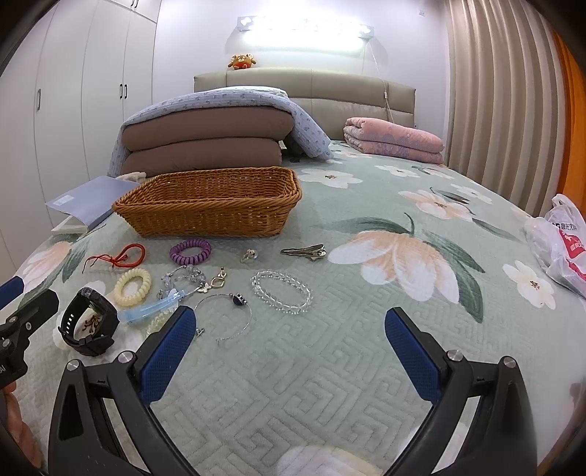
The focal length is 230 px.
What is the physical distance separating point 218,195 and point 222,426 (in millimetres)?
389

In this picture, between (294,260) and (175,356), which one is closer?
(175,356)

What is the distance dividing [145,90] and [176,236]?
2096 mm

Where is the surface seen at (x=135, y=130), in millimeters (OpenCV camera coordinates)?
(-556, -402, 581)

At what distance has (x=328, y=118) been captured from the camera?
1.553 metres

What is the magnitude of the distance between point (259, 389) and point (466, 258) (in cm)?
33.6

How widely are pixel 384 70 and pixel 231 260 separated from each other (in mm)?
2184

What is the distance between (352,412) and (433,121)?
8.067 ft

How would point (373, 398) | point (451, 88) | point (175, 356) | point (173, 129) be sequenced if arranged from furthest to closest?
1. point (451, 88)
2. point (173, 129)
3. point (373, 398)
4. point (175, 356)

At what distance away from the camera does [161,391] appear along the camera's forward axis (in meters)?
0.062

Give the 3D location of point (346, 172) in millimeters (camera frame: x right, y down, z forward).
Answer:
(176, -234, 694)

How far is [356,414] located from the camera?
0.378 ft

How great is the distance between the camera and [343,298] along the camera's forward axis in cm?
21.5

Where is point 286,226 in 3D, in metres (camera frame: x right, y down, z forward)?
(-0.009, -0.026, 0.345)

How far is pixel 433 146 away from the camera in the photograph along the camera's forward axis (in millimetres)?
1119

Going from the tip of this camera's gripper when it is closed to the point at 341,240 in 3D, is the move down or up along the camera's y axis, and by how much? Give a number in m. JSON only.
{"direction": "up", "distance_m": 0.042}

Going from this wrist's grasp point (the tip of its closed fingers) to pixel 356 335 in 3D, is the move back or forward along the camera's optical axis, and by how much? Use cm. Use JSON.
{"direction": "forward", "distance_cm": 4.6}

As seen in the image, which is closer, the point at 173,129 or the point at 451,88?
the point at 173,129

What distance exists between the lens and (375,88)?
56.86 inches

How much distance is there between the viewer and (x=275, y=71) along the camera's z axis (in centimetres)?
137.8

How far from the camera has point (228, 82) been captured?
4.571 feet

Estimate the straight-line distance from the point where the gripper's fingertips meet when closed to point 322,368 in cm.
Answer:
6.4

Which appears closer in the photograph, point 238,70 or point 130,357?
point 130,357

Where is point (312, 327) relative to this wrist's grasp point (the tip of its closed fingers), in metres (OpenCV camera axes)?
(0.017, 0.035, 0.055)

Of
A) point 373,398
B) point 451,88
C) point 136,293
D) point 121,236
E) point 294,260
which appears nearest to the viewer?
point 373,398

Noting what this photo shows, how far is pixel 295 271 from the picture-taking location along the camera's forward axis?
251 millimetres

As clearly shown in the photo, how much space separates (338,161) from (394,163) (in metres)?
0.326
